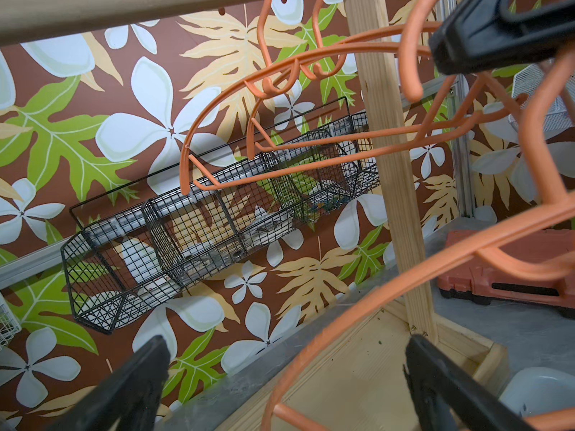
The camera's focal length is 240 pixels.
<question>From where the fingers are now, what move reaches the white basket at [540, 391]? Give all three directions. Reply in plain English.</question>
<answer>The displacement from the fingertips to the white basket at [540, 391] in the end-effector frame is 28.2 centimeters to the right, 19.7 centimeters down and 9.3 centimeters forward.</answer>
